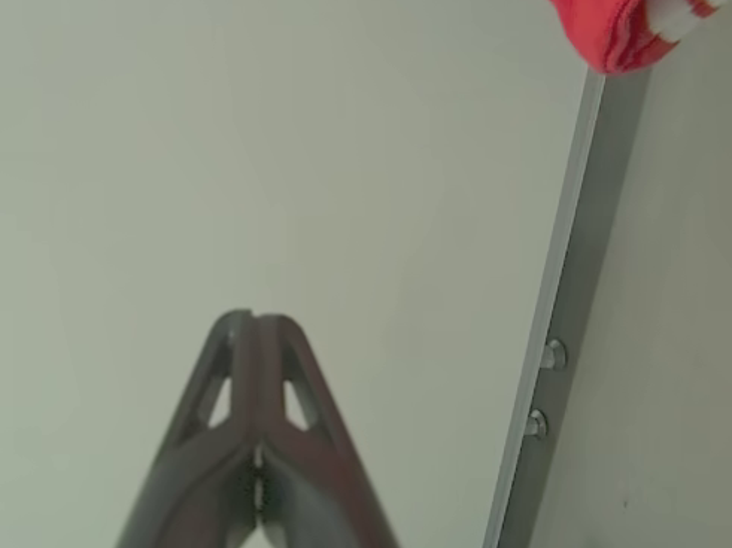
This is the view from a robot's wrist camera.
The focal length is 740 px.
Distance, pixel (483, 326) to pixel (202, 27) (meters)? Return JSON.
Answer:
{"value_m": 0.451}
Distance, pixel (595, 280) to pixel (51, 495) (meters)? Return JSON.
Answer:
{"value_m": 0.703}
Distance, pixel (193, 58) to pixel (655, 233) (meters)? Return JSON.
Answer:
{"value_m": 0.510}
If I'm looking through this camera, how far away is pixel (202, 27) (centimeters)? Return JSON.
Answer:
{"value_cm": 65.6}
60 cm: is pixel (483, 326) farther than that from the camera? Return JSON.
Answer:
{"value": true}
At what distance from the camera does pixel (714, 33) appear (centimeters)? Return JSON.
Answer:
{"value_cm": 74.9}
